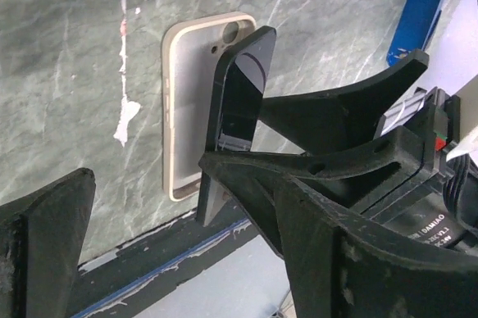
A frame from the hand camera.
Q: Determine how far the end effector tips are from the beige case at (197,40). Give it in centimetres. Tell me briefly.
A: The gap between the jaw tips and the beige case at (197,40) is about 12.0 cm.
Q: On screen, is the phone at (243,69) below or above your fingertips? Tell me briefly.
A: The phone at (243,69) appears above the fingertips in the photo.
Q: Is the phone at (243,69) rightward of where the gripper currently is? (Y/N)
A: Y
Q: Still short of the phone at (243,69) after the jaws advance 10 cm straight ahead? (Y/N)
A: N
